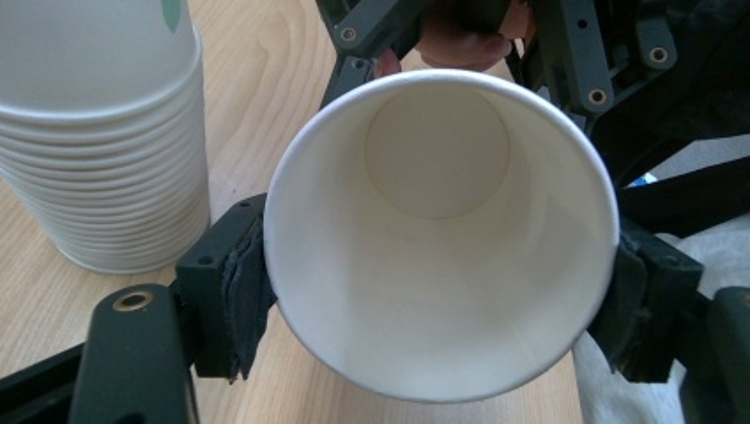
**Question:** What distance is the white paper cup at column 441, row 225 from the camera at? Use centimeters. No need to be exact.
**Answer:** 15cm

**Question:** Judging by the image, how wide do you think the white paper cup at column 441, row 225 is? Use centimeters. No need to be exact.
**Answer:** 7cm

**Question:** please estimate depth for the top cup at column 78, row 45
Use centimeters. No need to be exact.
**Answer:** 9cm

